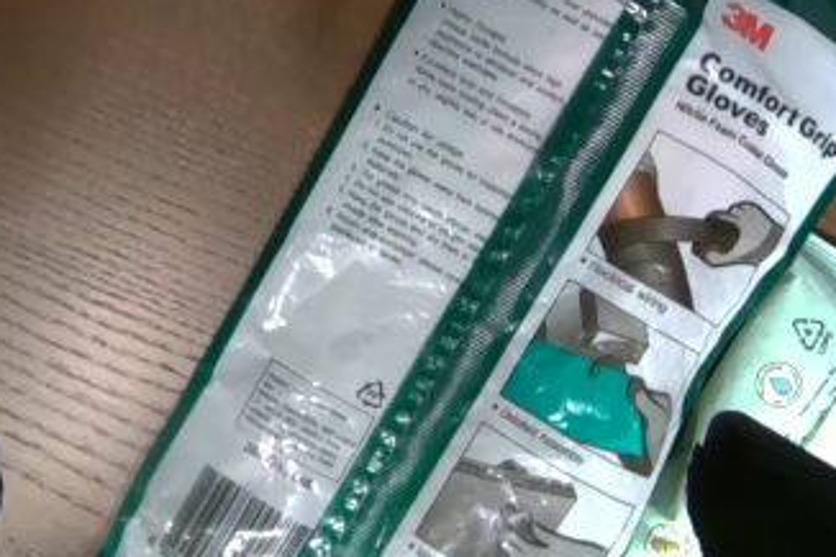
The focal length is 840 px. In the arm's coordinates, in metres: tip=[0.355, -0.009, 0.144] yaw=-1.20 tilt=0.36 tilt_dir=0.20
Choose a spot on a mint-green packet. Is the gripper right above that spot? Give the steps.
Mint-green packet: at (821, 370)
Where the gripper would land: (302, 232)
Error right in the image ≈ 0.146 m
Error up in the image ≈ -0.038 m
Image right, in the arm's axes = (cos(yaw), sin(yaw)) = (cos(-1.20), sin(-1.20)) = (0.362, -0.932)
Image up, in the arm's axes = (-sin(yaw), cos(yaw)) = (0.932, 0.362)
Move = error right · image right + error up · image up = 0.146 · (0.362, -0.932) + (-0.038) · (0.932, 0.362) = (0.017, -0.150) m
Goal = tip + move = (0.355, -0.009) + (0.017, -0.150) = (0.372, -0.159) m
Distance to move = √(0.017² + (-0.150)²) = 0.151 m
Lined up (within 0.02 m)? 0.151 ≥ 0.02, so no
